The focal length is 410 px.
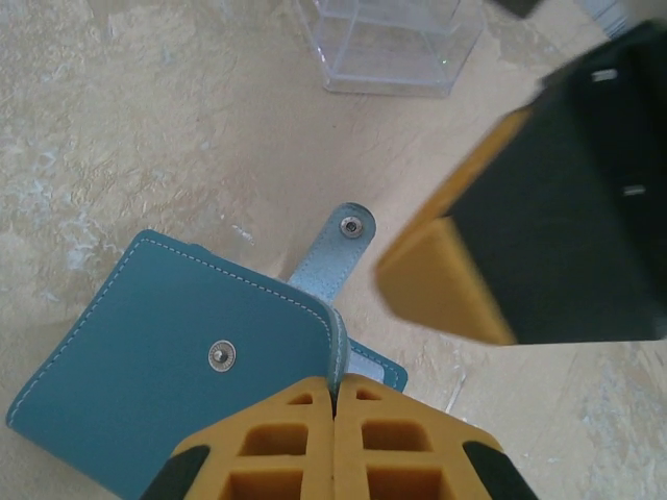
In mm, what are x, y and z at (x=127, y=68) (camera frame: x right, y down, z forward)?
(-94, -83, 187)

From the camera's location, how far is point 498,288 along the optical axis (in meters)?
0.094

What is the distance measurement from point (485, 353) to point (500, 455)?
17.4 cm

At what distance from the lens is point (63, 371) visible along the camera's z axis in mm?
120

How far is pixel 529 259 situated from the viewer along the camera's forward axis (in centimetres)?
9.1

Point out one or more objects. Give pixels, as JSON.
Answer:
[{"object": "clear plastic case", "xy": [391, 43]}]

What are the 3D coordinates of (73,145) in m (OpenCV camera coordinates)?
(-0.104, -0.042, 0.164)

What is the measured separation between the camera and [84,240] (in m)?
0.153

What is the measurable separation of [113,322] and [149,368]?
2.0 centimetres

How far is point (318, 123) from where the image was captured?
22.8cm

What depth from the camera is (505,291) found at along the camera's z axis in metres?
0.094

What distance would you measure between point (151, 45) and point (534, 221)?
195 mm

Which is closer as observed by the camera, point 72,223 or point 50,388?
point 50,388

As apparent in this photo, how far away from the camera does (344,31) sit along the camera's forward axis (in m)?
0.268

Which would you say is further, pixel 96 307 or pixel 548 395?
pixel 548 395

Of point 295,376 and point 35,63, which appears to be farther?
point 35,63

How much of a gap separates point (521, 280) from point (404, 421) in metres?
0.044

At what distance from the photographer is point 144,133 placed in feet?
0.588
